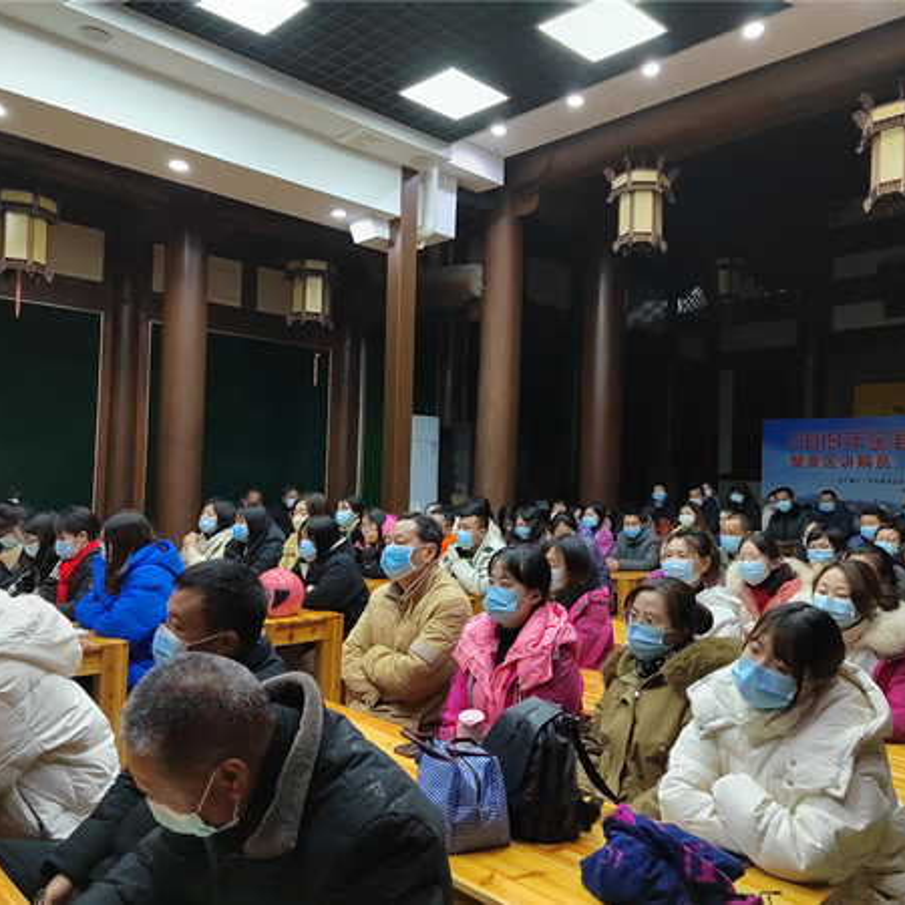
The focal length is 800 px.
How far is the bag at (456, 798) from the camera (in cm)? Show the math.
Edge pixels: (406, 731), (465, 853)
Real size ~ 30.4 cm
Apparent size = sqrt((465 - 406)**2 + (853 - 731)**2) = 136 px
Distance = focal length * real size / apparent size = 800 * 30.4 / 136 = 178.8 cm
